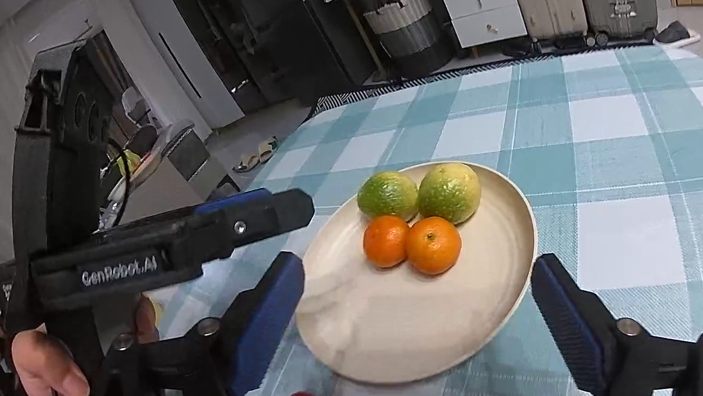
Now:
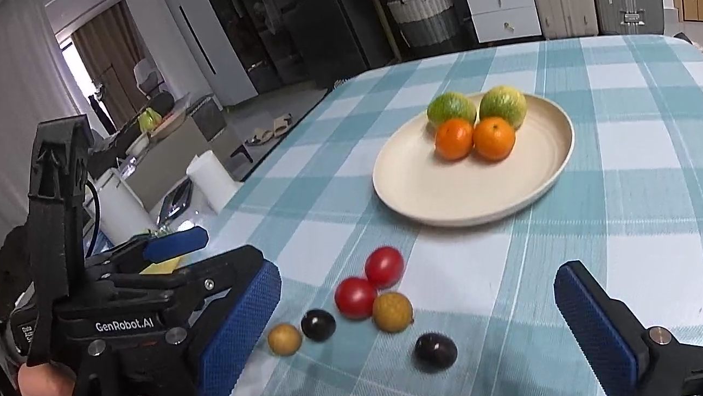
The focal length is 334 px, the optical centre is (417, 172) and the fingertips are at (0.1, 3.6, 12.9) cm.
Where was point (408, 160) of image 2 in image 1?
[341, 258]
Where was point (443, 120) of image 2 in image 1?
[374, 215]
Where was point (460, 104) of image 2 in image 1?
[394, 191]
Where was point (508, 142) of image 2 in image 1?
[449, 253]
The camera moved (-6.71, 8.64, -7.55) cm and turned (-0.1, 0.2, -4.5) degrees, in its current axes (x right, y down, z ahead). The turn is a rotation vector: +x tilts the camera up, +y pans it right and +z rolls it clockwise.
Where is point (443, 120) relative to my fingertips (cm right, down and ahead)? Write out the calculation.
In image 1: (374, 215)
Lens distortion: small
Corrected for the turn = (374, 215) rotated by (0.1, -0.2, 4.5) degrees = (370, 211)
Shift in y = 211 - 120 = 91 px
Pixels from centre = 211 - 172 = 39 px
Depth = (focal length * move down - pixels from centre * move ahead) / shift = (334 * 8.64 - 39 * (-7.55)) / 91 = (2885.76 - (-294.45)) / 91 = 3180.21 / 91 = 34.9 cm
Right of the camera = (x - centre x) * depth / focal length = (443 - 417) * 34.9 / 334 = 2.7 cm
Down from the camera = (y - centre y) * depth / focal length = (120 - 172) * 34.9 / 334 = -5.4 cm
Offset = (right, down, depth) - fingertips = (2.7, -5.4, 34.9) - (0.1, 3.6, 12.9) = (2.6, -9.0, 22.0) cm
Between the fingers? no
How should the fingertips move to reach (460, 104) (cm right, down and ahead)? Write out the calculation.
In image 1: (394, 191)
Lens distortion: small
Corrected for the turn = (394, 191) rotated by (0.1, -0.2, 4.5) degrees = (391, 189)
Shift in y = 189 - 104 = 85 px
Pixels from centre = 189 - 172 = 17 px
Depth = (focal length * move down - pixels from centre * move ahead) / shift = (334 * 8.64 - 17 * (-7.55)) / 85 = (2885.76 - (-128.35)) / 85 = 3014.11 / 85 = 35.5 cm
Right of the camera ~ 4.6 cm
Down from the camera ~ -7.4 cm
Offset = (right, down, depth) - fingertips = (4.6, -7.4, 35.5) - (0.1, 3.6, 12.9) = (4.5, -11.0, 22.6) cm
Between the fingers? no
